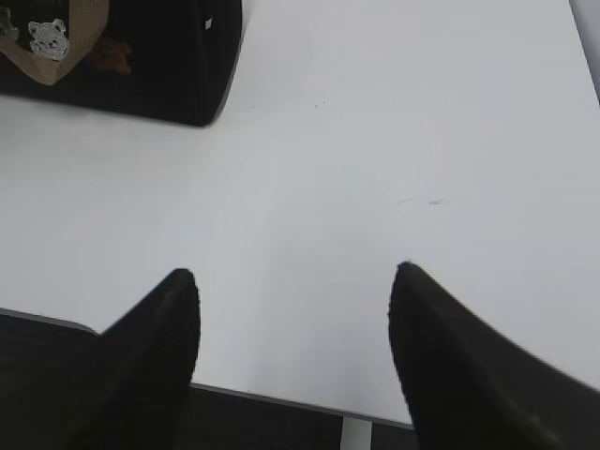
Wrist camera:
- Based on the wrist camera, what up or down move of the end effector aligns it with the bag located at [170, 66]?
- up 0.8 inches
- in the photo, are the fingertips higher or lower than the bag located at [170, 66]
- lower
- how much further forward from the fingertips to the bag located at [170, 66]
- 12.4 inches
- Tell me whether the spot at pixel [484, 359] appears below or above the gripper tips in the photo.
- below
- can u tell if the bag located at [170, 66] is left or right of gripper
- left
